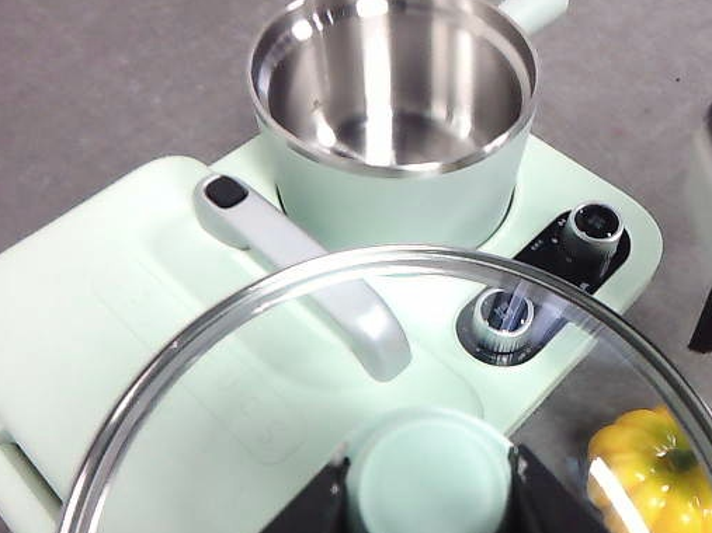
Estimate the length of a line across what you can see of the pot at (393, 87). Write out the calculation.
Real size ≈ 14.1 cm
Edges: (257, 115), (532, 115)
Apparent size = 532 - 257 = 275 px
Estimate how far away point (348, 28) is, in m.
0.392
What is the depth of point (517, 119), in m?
0.329
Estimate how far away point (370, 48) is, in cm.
40.6
